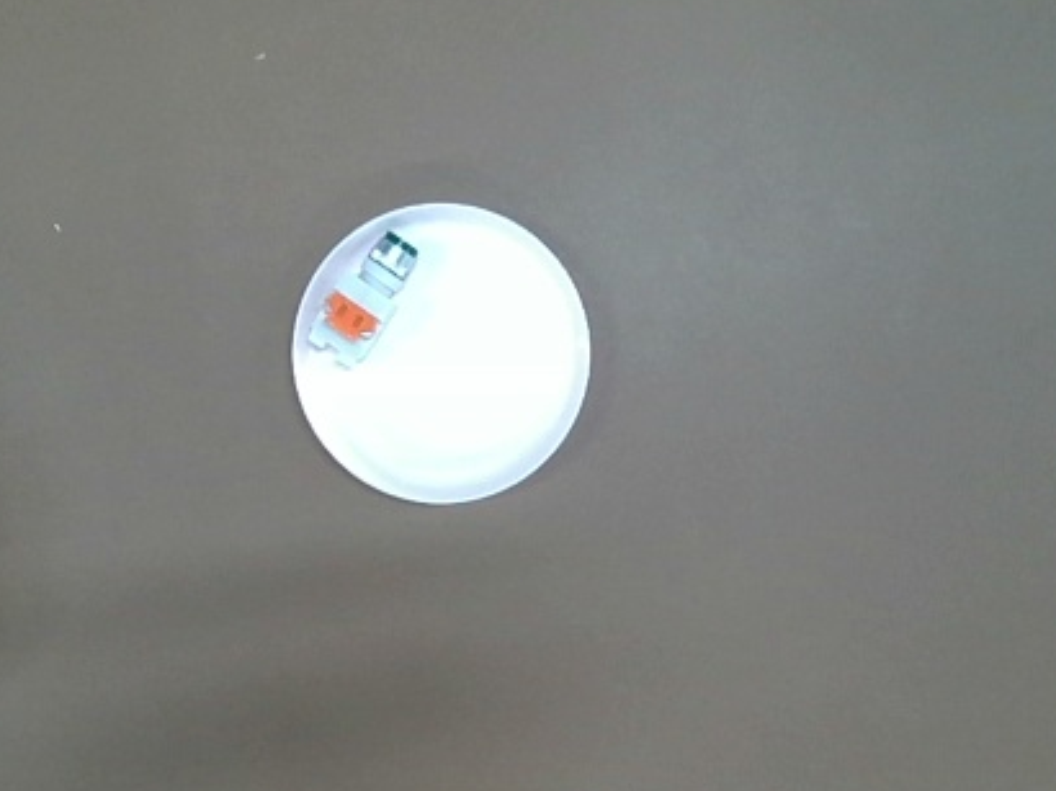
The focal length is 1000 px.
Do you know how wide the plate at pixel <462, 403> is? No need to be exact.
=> ~18 centimetres
